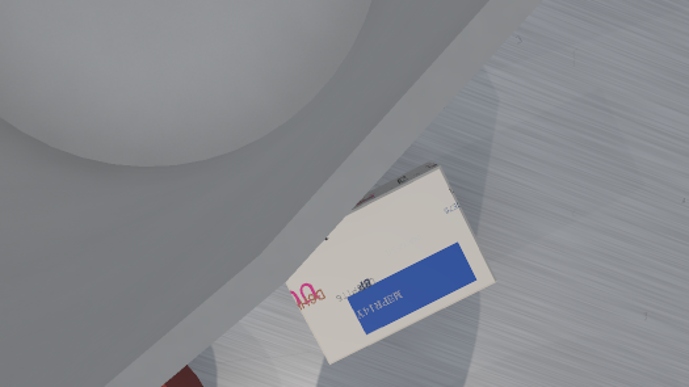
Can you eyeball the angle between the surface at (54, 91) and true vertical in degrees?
90°
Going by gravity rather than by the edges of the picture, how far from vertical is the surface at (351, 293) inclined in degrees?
90°
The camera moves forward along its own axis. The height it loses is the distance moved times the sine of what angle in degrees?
84°
